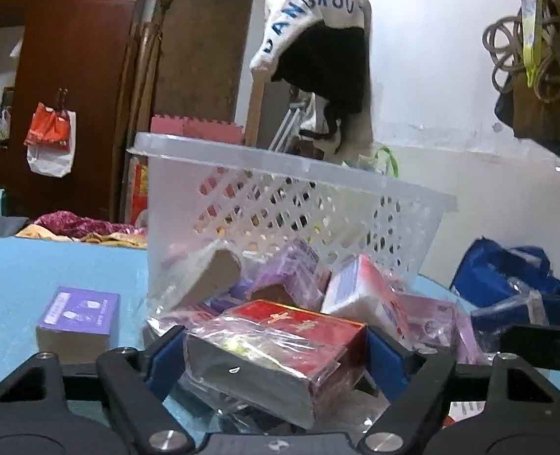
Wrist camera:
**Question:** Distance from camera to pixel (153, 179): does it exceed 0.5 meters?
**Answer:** Nope

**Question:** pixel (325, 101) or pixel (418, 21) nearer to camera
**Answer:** Pixel (418, 21)

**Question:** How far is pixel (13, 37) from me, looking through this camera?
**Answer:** 2.0 meters

